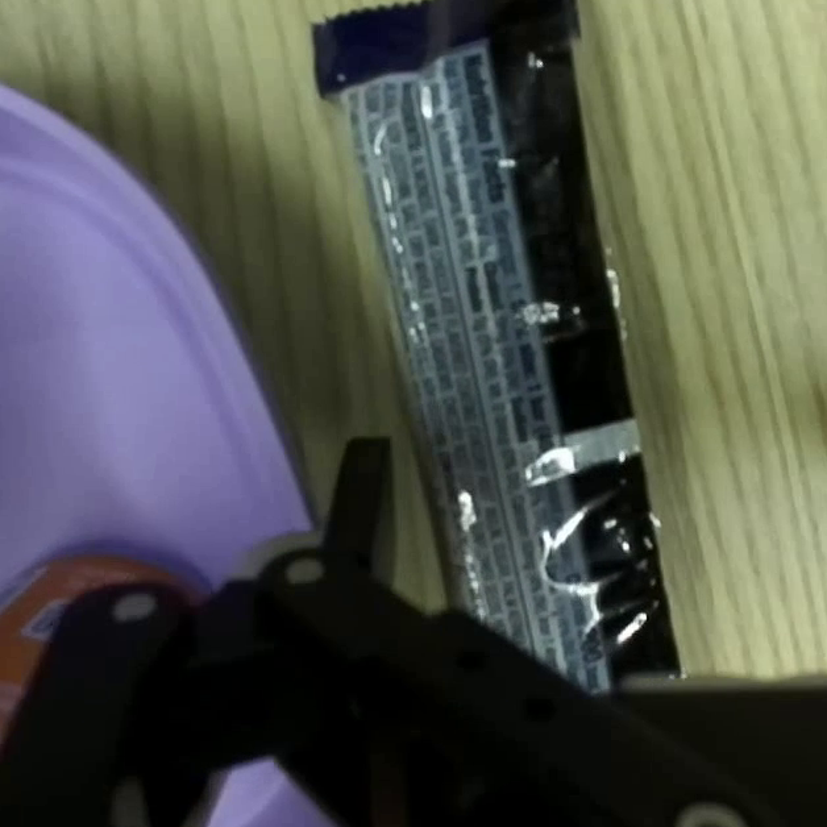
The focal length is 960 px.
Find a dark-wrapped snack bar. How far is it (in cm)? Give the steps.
Position in the image: (505, 332)
Opposite edges: (394, 337), (617, 302)
Apparent size = sqrt((617 - 394)**2 + (337 - 302)**2) = 226 px
Real size ~ 3.8 cm
Distance = focal length * real size / apparent size = 960 * 3.8 / 226 = 16.1 cm
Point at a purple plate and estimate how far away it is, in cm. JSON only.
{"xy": [54, 281], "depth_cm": 17.8}
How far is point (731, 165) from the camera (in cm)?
17.0
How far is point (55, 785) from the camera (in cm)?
8.0
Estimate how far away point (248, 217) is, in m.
0.177
